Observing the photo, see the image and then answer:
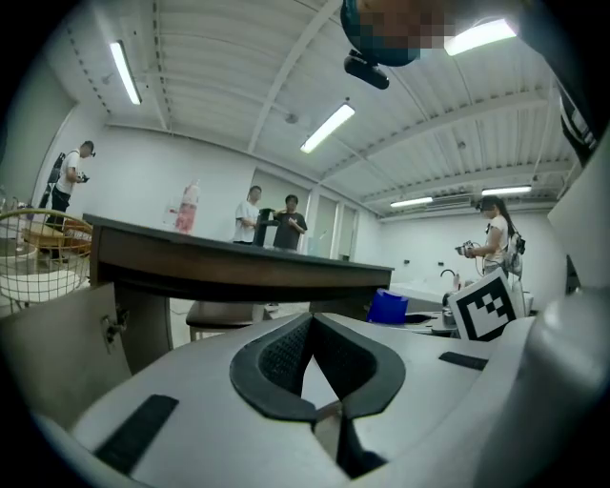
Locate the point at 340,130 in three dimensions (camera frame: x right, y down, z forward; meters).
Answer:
(0.557, -1.847, 1.981)

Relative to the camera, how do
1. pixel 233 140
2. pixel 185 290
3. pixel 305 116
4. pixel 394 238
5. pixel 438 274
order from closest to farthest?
pixel 185 290
pixel 305 116
pixel 233 140
pixel 438 274
pixel 394 238

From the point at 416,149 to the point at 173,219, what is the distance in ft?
14.43

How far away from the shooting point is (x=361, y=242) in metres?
4.40

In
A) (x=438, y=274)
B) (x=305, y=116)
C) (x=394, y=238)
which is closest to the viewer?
(x=305, y=116)

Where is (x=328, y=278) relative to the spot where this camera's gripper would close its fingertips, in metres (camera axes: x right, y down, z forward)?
(0.039, 0.027, 0.198)

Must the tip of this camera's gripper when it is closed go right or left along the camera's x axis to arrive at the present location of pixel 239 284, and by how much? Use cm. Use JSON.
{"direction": "left", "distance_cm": 11.7}

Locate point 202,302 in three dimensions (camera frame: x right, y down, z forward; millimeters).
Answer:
(-529, 307, 607)

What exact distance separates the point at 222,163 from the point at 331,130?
2.27 m

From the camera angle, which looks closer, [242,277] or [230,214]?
[242,277]

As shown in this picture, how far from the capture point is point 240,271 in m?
0.21

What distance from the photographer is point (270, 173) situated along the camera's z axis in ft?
10.37

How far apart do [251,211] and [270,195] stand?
1277 millimetres

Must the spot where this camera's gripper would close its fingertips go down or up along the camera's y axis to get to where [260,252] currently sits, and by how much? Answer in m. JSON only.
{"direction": "up", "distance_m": 0.038}

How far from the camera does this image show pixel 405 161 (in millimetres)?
2284

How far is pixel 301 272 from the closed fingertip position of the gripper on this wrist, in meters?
0.16

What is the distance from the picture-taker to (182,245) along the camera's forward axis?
16.4cm

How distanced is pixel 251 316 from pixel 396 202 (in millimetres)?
4205

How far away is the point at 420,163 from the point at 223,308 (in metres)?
3.60

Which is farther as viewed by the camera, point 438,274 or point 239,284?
point 438,274

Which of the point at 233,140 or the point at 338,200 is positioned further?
the point at 338,200

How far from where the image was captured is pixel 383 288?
45.7 cm

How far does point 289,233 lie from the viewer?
2.27 metres

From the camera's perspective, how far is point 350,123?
5.915 ft

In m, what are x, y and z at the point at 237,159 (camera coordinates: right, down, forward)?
(-1.498, -1.803, 2.706)

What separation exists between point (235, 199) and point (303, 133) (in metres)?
1.84

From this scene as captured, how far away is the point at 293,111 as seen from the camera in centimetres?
174.5
